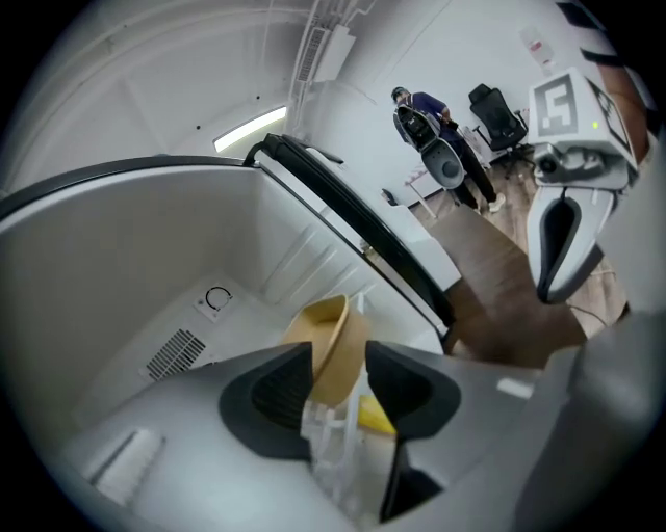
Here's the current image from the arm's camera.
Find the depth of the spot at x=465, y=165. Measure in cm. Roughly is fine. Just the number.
114
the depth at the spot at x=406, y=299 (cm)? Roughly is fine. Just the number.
26
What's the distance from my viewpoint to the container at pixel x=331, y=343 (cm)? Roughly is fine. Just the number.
12
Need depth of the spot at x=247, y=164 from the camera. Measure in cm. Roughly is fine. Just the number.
18
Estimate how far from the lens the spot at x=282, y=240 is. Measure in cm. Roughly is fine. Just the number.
23
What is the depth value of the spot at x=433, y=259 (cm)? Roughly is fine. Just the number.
26
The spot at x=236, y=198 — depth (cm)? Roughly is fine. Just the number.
18
